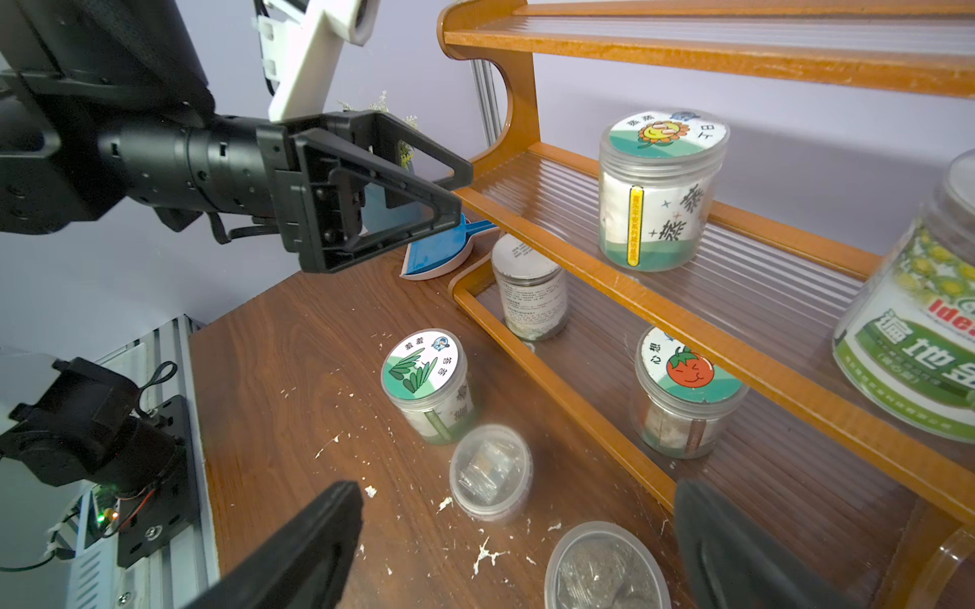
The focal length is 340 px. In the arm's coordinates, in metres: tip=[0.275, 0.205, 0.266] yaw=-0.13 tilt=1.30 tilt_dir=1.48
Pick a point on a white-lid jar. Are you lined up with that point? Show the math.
White-lid jar: pixel (529, 288)
Spot straight below the gripper: below the picture
Error right in the picture ≈ 0.015 m
Error up in the picture ≈ 0.250 m
Picture right, in the arm's axes = (cos(yaw), sin(yaw)) = (cos(-0.13), sin(-0.13)) = (0.992, -0.130)
Picture up, in the arm's axes = (-sin(yaw), cos(yaw)) = (0.130, 0.992)
Move = error right × picture right + error up × picture up = 0.015 × (0.992, -0.130) + 0.250 × (0.130, 0.992) = (0.047, 0.246) m
Target = tip + move = (0.275, 0.205) + (0.047, 0.246) = (0.322, 0.451) m
Length of the move = √(0.047² + 0.246²) = 0.250 m
Lined up (within 0.02 m)? 0.250 ≥ 0.02, so no
